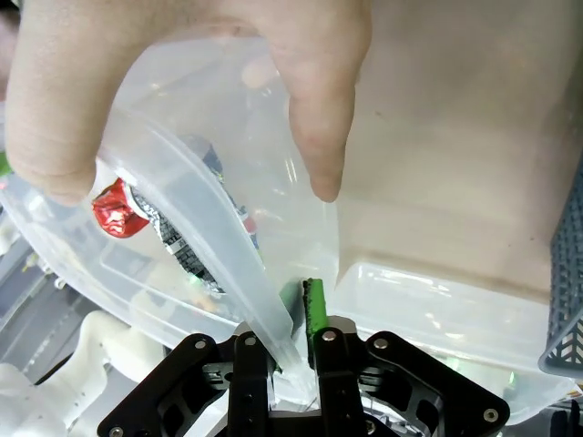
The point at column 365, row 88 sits 9.7 in from the camera.
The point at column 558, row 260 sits 8.5 in from the camera.
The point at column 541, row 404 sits 12.2 in from the camera.
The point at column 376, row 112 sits 10.1 in from the camera.
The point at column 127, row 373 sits 27.5 in from the camera.
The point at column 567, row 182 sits 8.1 in from the camera.
